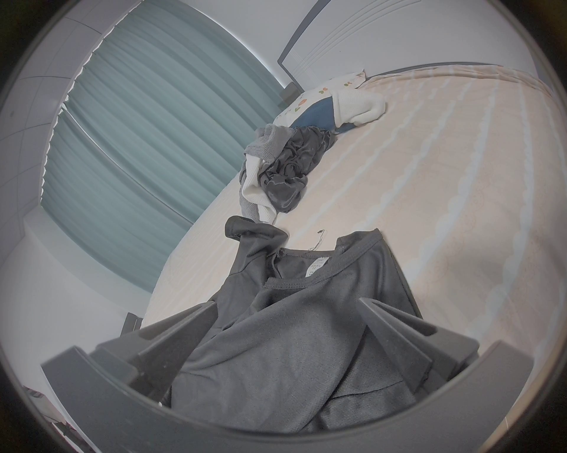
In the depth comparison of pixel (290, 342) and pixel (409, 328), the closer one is pixel (409, 328).
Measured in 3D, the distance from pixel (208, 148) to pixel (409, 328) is 167.8 centimetres.
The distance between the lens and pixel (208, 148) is 129.7 centimetres.
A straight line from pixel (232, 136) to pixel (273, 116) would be 44.6 centimetres long.
